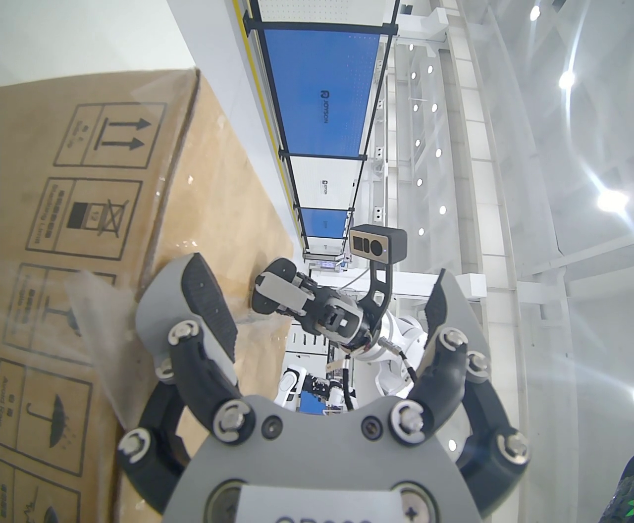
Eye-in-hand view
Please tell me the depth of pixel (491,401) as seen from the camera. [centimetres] about 6.9 centimetres
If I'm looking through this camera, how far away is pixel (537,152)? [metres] about 3.929 metres
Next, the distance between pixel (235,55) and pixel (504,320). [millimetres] about 5651 millimetres
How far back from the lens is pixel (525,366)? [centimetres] about 422.6 centimetres
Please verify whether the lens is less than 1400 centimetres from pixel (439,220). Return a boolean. true
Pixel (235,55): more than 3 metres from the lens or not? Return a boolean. false
